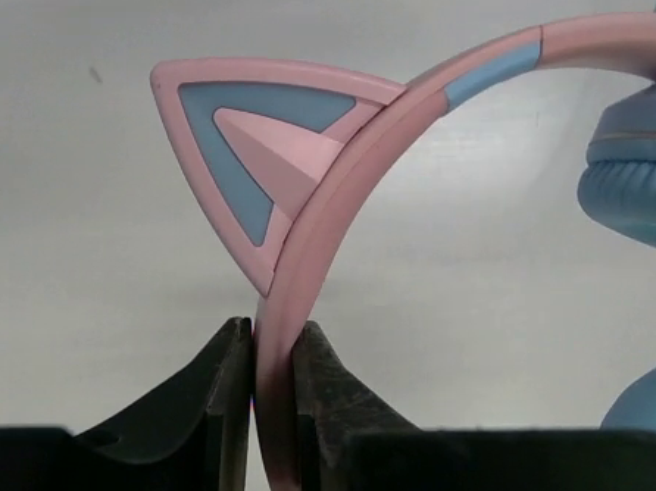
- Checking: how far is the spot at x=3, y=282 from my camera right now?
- about 33.4 cm
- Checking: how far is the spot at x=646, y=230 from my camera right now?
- about 14.5 cm
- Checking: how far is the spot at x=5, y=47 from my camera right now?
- about 34.4 cm
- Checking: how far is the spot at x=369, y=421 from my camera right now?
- about 8.1 cm
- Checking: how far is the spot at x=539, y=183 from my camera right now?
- about 38.6 cm
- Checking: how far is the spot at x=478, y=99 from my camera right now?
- about 38.4 cm
